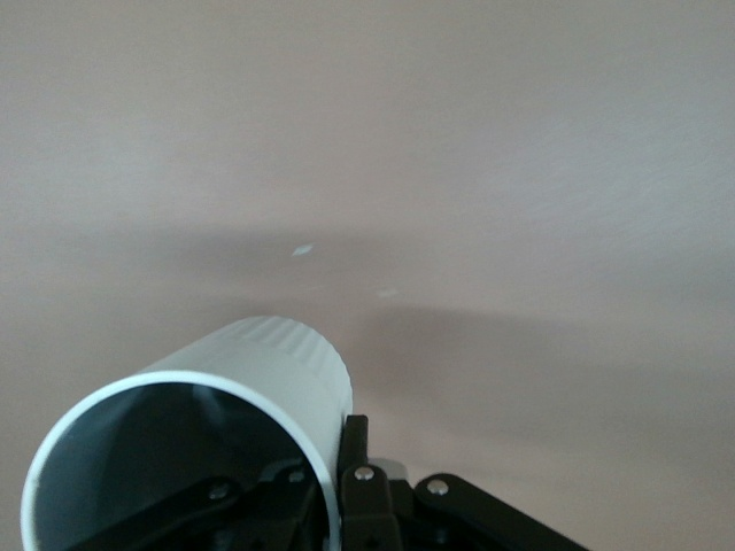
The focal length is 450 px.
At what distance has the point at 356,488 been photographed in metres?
0.11

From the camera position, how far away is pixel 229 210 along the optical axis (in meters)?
0.29

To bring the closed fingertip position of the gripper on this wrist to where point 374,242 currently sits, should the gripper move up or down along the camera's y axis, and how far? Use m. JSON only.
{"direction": "up", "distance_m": 0.082}

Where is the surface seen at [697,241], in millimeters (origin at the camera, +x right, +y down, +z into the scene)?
(193, -21, 259)

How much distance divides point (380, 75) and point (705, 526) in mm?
350

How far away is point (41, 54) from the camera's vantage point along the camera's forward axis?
0.971 feet

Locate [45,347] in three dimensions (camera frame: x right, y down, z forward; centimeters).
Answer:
(-24.1, 5.2, 32.6)

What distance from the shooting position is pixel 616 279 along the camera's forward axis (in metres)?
0.27

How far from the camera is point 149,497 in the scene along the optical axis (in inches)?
6.46

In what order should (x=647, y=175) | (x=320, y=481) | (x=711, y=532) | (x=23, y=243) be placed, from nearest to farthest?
(x=320, y=481), (x=647, y=175), (x=711, y=532), (x=23, y=243)

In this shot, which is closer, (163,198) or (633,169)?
(633,169)

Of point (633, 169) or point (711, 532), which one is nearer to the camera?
point (633, 169)

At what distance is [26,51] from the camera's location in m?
0.30

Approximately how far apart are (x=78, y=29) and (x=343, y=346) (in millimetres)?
273

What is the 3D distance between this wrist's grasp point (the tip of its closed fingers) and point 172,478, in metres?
0.07

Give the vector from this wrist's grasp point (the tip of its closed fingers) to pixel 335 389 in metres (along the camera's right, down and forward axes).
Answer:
(-0.003, -0.016, 0.008)

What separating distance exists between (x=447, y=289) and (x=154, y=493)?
19.0 centimetres

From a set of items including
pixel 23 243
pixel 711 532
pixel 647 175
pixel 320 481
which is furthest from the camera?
pixel 23 243

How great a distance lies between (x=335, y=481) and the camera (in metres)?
0.12

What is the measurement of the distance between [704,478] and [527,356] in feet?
0.44

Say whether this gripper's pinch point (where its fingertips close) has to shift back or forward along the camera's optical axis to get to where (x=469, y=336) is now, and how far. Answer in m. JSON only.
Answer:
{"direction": "forward", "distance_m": 0.121}

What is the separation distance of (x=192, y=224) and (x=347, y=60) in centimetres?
14.6

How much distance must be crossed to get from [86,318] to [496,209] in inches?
11.61

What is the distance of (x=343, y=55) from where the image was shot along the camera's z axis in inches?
10.69

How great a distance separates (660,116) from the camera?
0.829 ft

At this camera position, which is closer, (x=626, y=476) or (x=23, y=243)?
(x=626, y=476)

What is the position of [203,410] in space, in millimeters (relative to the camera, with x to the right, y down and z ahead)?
(-74, 59, 198)
